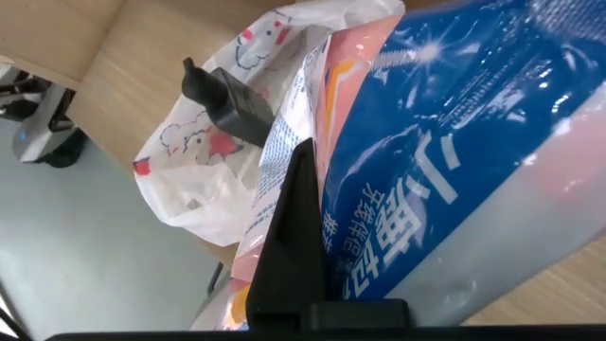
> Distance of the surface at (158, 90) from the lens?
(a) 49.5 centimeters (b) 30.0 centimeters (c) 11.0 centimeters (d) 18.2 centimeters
a
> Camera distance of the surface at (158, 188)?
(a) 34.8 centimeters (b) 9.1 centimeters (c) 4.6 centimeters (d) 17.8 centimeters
a
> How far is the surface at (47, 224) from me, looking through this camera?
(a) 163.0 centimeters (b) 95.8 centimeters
a
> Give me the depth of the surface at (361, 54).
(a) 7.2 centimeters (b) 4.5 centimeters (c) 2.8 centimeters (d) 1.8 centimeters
a
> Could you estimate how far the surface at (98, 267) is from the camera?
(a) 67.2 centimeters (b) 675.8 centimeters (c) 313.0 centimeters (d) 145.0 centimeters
d
